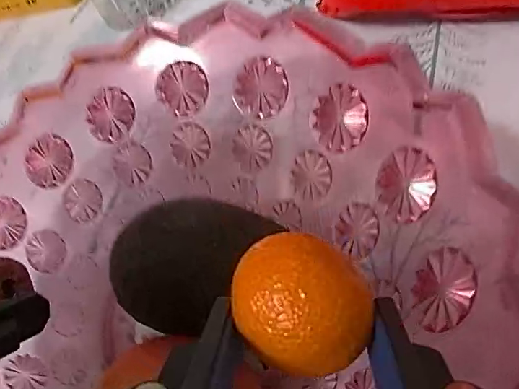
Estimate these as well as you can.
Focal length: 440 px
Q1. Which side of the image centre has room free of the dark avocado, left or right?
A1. right

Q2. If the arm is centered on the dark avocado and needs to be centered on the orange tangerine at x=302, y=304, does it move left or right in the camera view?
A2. right

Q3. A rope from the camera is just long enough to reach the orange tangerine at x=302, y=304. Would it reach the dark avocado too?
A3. no

